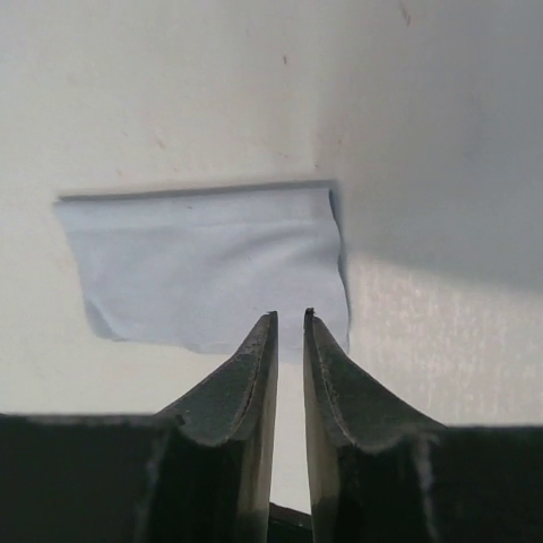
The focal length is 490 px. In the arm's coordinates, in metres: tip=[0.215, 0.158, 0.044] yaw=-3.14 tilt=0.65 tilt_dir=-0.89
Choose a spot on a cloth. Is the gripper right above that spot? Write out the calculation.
Cloth: pixel (199, 260)
Spot straight below the gripper: (332, 283)
Gap right in the image ≈ -0.059 m
Gap up in the image ≈ -0.001 m
Image right, in the arm's axes = (cos(yaw), sin(yaw)) = (cos(-3.14), sin(-3.14)) = (-1.000, -0.002)
Image up, in the arm's axes = (-sin(yaw), cos(yaw)) = (0.002, -1.000)
Move = gap right * image right + gap up * image up = -0.059 * (-1.000, -0.002) + (-0.001) * (0.002, -1.000) = (0.059, 0.001) m
Target = tip + move = (0.215, 0.158) + (0.059, 0.001) = (0.274, 0.159) m
Length of the move = sqrt(0.059^2 + 0.001^2) = 0.059 m
Lined up (within 0.02 m)? 0.059 >= 0.02, so no
